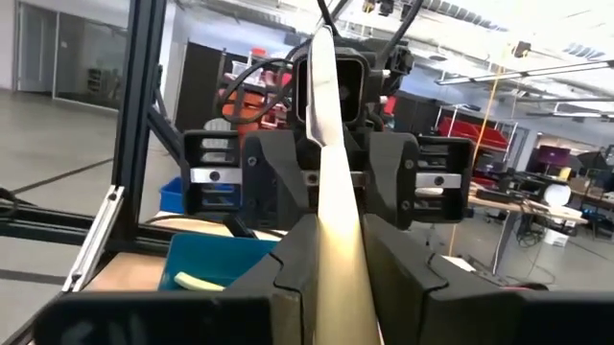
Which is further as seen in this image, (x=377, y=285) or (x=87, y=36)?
(x=87, y=36)

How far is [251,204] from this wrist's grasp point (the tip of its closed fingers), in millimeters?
80

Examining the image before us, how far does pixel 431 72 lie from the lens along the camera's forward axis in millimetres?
4853

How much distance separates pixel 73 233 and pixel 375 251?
0.54 meters

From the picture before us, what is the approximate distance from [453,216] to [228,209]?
142mm

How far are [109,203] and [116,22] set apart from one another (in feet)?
17.97

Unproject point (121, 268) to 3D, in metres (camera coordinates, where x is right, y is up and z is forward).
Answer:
(-0.268, -0.133, 0.444)

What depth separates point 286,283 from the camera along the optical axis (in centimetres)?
6.1

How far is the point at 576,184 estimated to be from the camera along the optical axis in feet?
15.73

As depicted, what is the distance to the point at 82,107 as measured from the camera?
17.262 feet

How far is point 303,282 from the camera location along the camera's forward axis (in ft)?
0.20

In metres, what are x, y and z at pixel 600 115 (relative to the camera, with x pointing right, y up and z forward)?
(4.559, 0.948, 4.814)

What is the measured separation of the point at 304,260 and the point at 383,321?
0.100 ft

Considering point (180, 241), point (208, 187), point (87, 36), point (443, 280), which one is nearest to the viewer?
point (443, 280)

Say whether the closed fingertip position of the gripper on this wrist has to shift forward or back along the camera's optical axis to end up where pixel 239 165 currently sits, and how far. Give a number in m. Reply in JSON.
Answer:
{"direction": "forward", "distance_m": 0.087}

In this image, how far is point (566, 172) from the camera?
439.9cm

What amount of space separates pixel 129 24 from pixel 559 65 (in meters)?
5.50

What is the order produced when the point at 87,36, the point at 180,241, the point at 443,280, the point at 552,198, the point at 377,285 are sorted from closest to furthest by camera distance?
the point at 443,280 → the point at 377,285 → the point at 180,241 → the point at 552,198 → the point at 87,36

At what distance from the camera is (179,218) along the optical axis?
636mm

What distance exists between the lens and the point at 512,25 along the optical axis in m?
3.81

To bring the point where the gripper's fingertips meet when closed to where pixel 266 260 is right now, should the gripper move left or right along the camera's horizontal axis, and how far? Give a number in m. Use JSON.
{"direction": "left", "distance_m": 0.020}

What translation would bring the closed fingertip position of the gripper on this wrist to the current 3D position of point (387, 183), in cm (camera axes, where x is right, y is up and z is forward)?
(2.5, 1.5, 3.2)

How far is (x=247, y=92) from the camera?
2390 mm

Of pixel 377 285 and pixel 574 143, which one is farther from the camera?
pixel 574 143

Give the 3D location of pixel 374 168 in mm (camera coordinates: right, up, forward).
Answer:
(33, 4, 152)

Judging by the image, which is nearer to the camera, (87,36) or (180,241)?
(180,241)

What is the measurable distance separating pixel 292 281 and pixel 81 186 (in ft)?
10.86
